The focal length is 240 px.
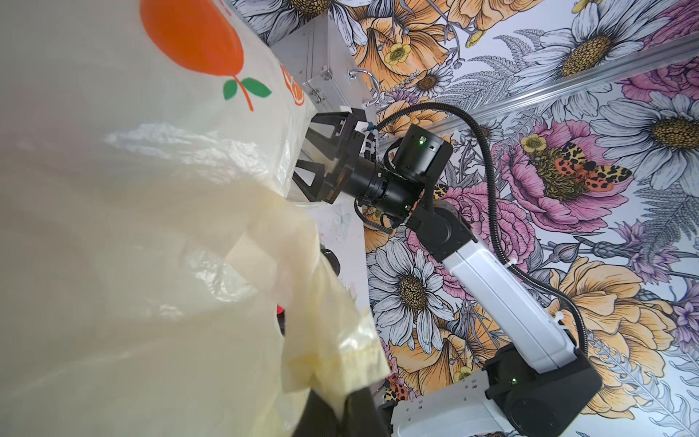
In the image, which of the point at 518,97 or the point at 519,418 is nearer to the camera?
the point at 519,418

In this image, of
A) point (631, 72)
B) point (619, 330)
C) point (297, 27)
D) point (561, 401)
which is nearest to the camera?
point (561, 401)

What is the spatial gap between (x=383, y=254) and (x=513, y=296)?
579 millimetres

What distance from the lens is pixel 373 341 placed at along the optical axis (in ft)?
0.279

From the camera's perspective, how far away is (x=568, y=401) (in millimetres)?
297

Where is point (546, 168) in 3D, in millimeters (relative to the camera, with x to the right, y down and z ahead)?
(611, -117, 727)

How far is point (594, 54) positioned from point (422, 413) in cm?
93.0

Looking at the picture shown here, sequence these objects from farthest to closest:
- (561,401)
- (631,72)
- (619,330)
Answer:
1. (631,72)
2. (619,330)
3. (561,401)

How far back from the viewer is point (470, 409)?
14.22 inches

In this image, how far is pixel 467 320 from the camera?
2.396ft

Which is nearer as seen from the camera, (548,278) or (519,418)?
(519,418)

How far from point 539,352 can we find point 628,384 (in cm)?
50.5

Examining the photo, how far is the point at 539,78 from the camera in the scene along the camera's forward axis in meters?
0.725

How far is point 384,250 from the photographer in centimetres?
89.7

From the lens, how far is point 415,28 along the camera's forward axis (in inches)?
22.26

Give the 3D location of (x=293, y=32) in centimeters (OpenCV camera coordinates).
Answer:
(-9.6, -34.0, 50.4)

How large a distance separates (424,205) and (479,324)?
1.884 feet

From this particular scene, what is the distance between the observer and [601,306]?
609mm

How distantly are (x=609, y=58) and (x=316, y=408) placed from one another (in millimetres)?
1060

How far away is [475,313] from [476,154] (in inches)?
18.79

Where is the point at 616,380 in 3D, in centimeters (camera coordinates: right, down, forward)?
(63.8, 36.8, 56.9)

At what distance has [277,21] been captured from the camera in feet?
1.740

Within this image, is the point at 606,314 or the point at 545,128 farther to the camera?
the point at 545,128
